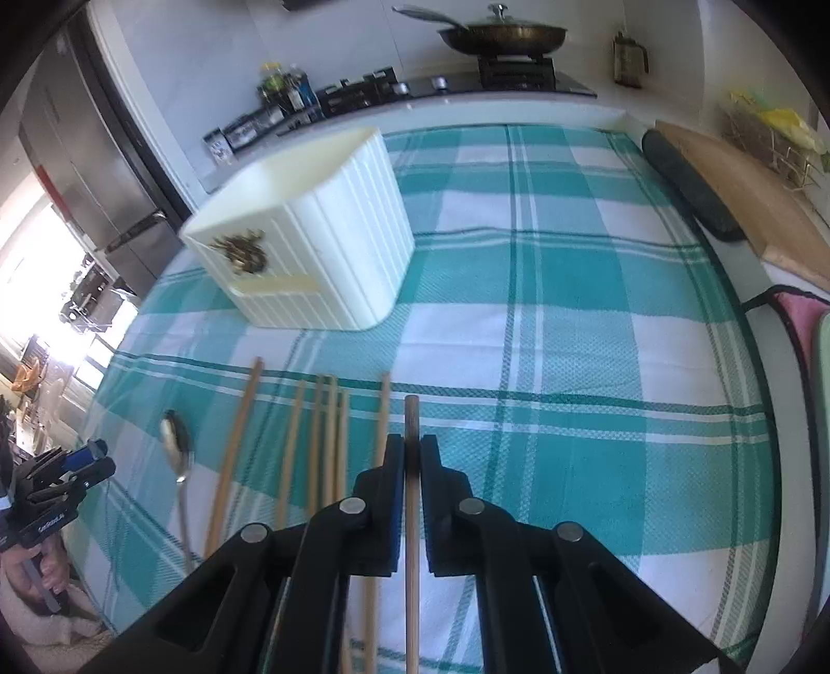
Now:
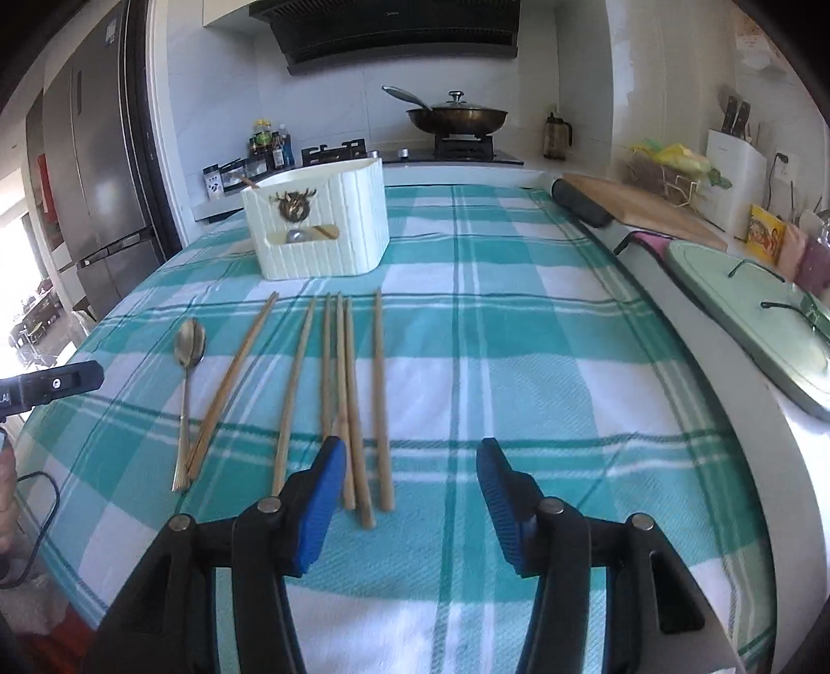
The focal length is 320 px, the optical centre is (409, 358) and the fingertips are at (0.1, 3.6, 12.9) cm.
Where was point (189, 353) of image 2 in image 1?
[176, 466]
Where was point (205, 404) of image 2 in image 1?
[201, 537]
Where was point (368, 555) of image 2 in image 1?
out of view
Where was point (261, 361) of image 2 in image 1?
[245, 496]
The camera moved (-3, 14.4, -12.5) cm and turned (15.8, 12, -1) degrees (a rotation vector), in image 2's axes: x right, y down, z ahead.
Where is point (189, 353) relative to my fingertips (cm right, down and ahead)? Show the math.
In image 1: (176, 466)
Lens distortion: too large to triangulate
Depth by eye ≈ 26.1 cm
Right of the camera ≈ -21.7 cm
Down from the camera ≈ -0.5 cm
Offset = (right, down, depth) − fingertips = (-21.7, -0.5, 26.1) − (0.1, 3.6, 12.9) = (-21.8, -4.1, 13.2) cm
Would closing now pinch that exact spot? no
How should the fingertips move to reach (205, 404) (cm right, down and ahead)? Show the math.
In image 1: (201, 537)
Lens distortion: too large to triangulate
Depth by eye ≈ 22.6 cm
Right of the camera ≈ -17.1 cm
Down from the camera ≈ 3.8 cm
Offset = (right, down, depth) − fingertips = (-17.1, 3.8, 22.6) − (0.1, 3.6, 12.9) = (-17.2, 0.2, 9.7) cm
Would closing now pinch that exact spot? no
